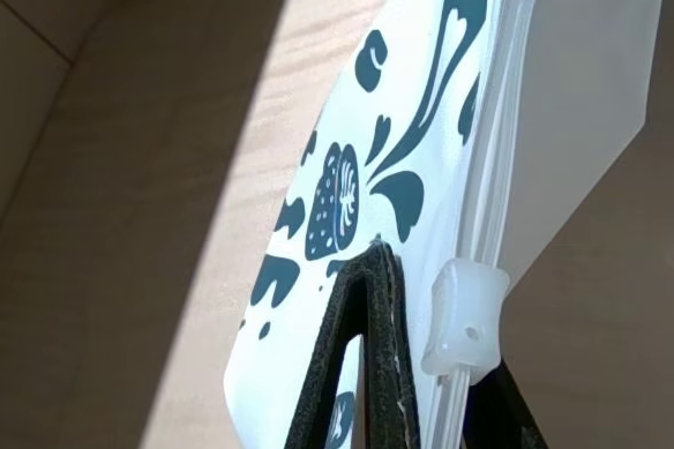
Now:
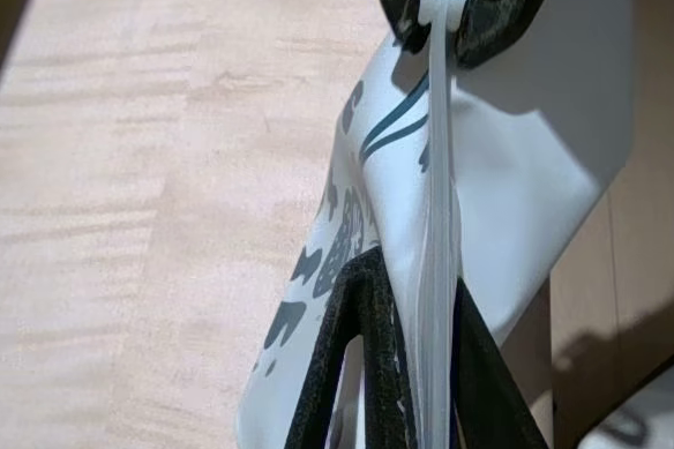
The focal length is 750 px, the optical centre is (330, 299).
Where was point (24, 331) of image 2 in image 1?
hidden
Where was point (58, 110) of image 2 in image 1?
[319, 69]
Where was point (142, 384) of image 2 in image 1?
hidden
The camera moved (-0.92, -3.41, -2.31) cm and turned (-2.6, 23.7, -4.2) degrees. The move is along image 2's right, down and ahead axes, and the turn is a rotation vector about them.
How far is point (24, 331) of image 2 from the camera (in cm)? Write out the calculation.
Same point in image 1: hidden, so can't triangulate
Depth by eye ≈ 24.4 cm
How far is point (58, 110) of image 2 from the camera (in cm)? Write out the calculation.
Same point in image 1: (319, 69)
Lens distortion: small
With the camera's turn undone = (319, 69) rotated by (2.6, -23.7, 4.2) degrees = (6, -6)
Shift in y = -6 - 110 = -116 px
Pixels from centre = -6 - 299 = -305 px
Depth = (focal length · move down - pixels from centre · move ahead) / shift = (750 · (-3.41) - (-305) · (-2.31)) / (-116) = (-2557.5 - 704.55) / (-116) = -3262.05 / (-116) = 28.1 cm
